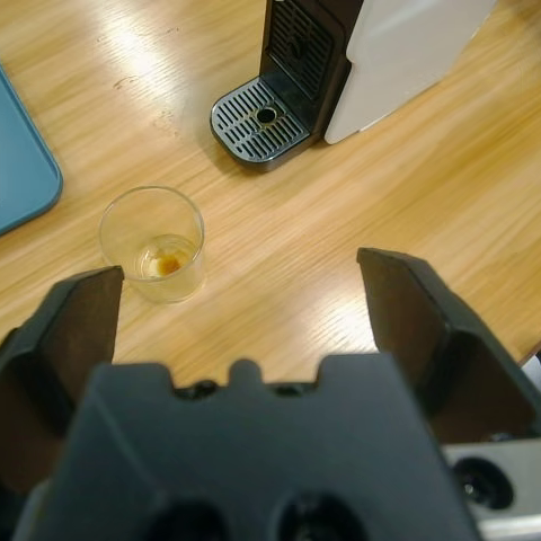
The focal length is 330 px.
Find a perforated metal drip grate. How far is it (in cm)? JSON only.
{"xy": [253, 121], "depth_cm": 32.4}
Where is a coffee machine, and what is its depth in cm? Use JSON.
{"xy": [343, 61], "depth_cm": 24.5}
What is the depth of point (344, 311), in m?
0.31
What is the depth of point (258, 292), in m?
0.31
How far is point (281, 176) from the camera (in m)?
0.34
